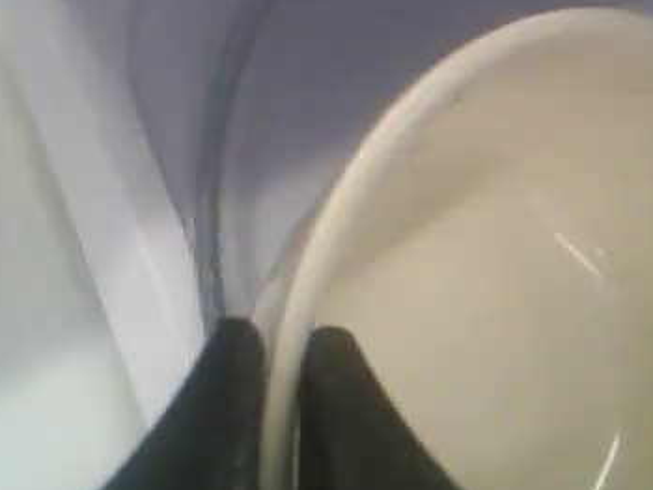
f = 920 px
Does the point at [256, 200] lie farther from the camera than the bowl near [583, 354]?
yes

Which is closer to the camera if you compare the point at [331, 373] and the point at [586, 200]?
the point at [331, 373]

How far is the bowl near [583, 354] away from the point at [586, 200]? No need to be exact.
~3 centimetres

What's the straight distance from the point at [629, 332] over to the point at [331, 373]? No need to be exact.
~10 centimetres

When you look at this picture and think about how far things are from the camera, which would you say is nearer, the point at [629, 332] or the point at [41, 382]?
the point at [629, 332]

